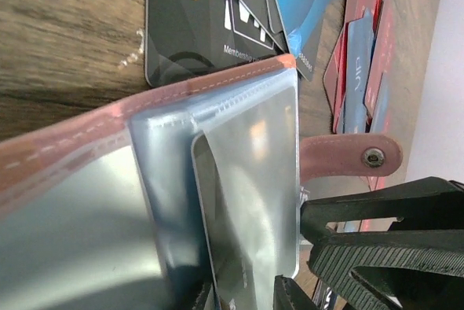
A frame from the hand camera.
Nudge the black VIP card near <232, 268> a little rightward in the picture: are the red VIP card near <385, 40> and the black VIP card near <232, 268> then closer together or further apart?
closer together
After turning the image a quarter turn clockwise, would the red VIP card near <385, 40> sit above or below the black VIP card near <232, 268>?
below
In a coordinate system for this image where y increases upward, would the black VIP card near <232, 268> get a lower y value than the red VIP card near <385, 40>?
yes
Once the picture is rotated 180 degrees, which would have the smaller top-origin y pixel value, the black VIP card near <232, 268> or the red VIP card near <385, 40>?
the black VIP card
